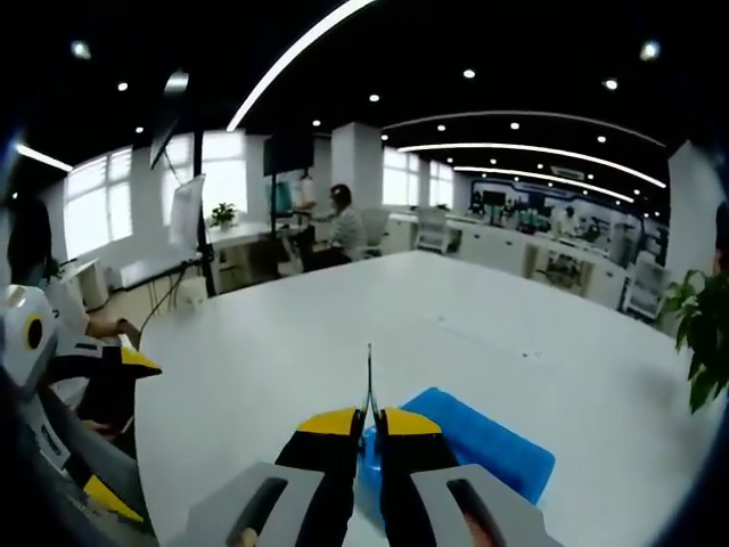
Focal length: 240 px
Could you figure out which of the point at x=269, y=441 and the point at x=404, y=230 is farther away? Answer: The point at x=404, y=230.
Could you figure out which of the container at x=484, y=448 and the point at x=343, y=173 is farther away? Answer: The point at x=343, y=173.
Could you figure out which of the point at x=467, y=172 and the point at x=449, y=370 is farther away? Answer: The point at x=467, y=172.
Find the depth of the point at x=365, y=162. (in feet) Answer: ~12.4 feet.
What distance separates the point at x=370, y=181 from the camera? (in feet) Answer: ~13.2 feet.
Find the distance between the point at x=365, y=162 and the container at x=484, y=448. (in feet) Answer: ~14.3 feet.
